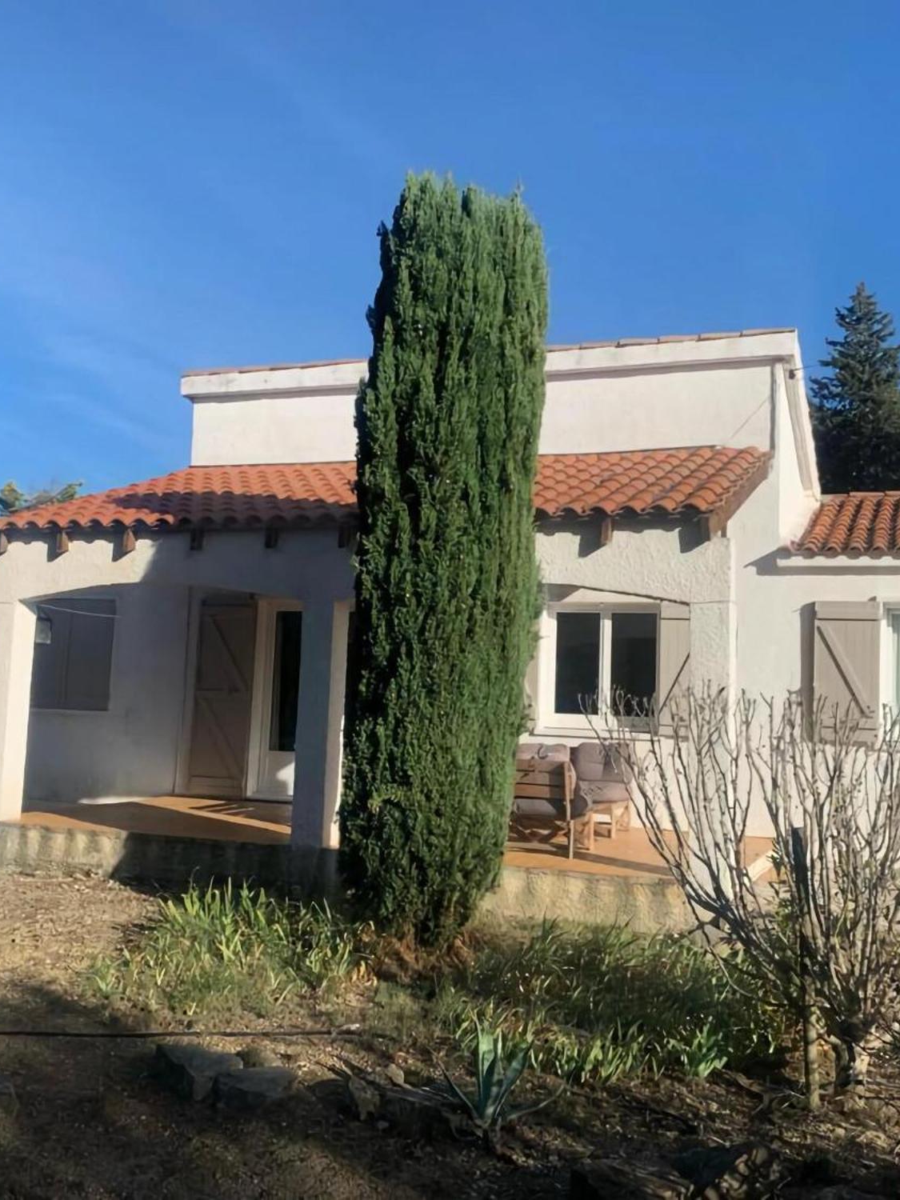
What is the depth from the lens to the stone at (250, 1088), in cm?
487.5
